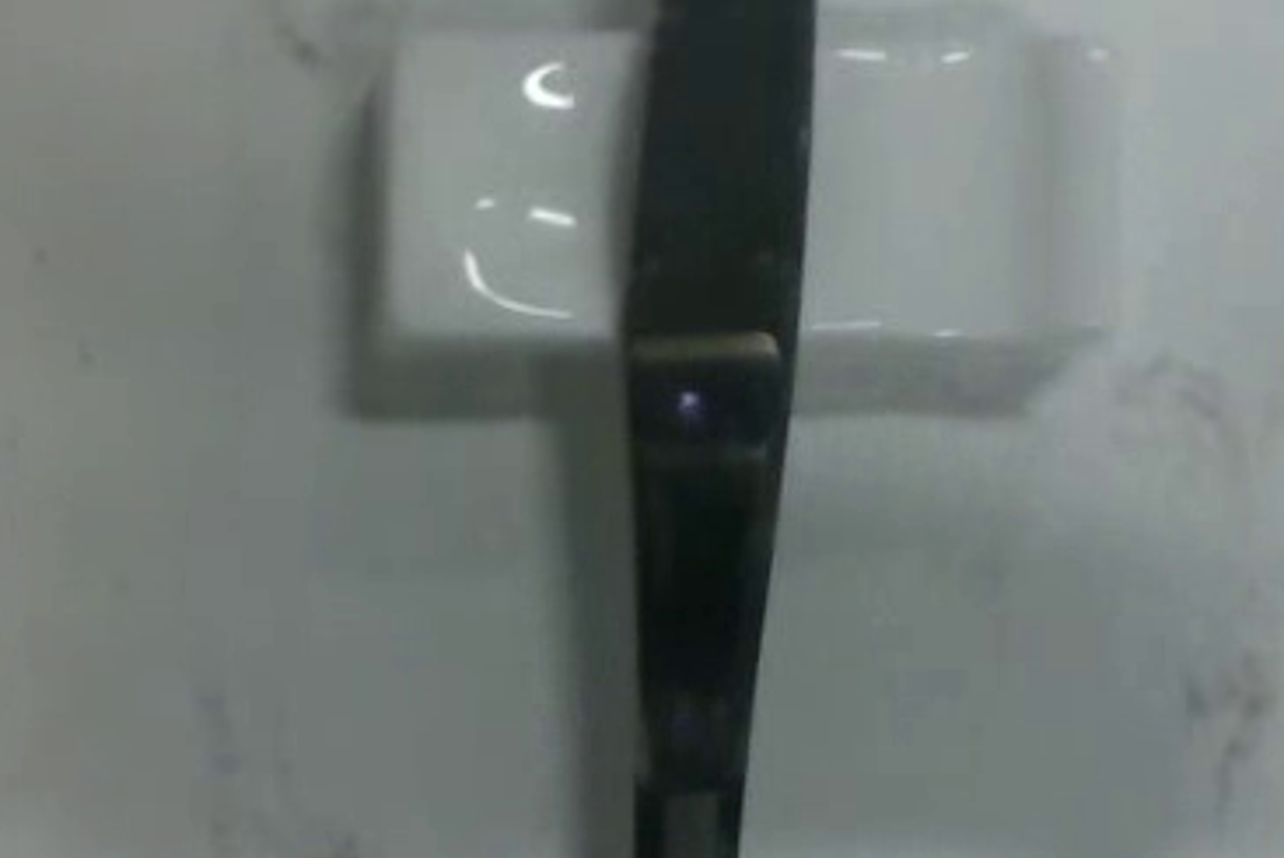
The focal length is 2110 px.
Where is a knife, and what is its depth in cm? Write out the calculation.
Position in the image: (711, 306)
Edge pixels: (633, 470), (779, 480)
Span in pixels = √((779 − 633)² + (480 − 470)²) = 146 px
True span ≈ 1.4 cm
Distance = focal length × true span / span in pixels = 2110 × 1.4 / 146 = 20.2 cm
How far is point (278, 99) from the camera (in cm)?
21.7
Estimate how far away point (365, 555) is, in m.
0.21
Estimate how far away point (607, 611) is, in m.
0.21
